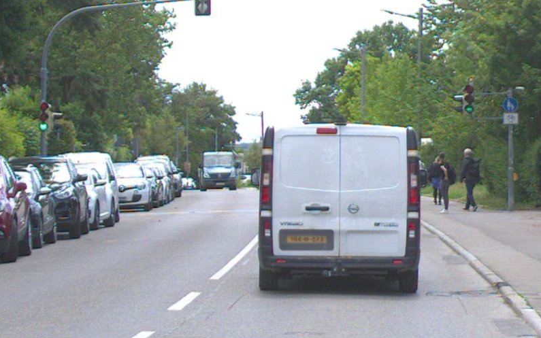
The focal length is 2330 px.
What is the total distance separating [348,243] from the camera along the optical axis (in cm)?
2547

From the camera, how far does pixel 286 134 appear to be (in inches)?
1008

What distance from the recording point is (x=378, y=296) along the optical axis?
26402 mm

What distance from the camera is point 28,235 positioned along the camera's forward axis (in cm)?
3545

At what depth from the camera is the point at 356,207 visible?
2563cm
